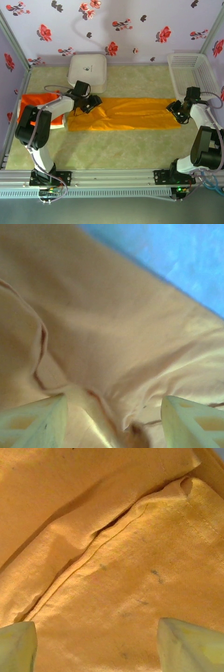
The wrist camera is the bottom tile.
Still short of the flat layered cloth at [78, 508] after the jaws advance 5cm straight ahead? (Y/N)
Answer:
Y.
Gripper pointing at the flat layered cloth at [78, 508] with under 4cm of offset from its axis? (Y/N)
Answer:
Y.
